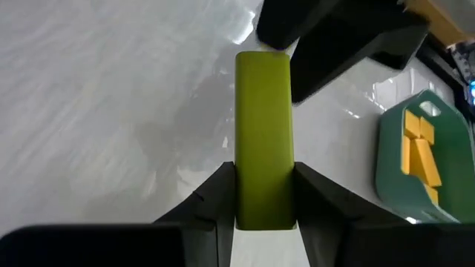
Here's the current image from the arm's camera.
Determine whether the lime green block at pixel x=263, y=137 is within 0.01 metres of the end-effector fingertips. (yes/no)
No.
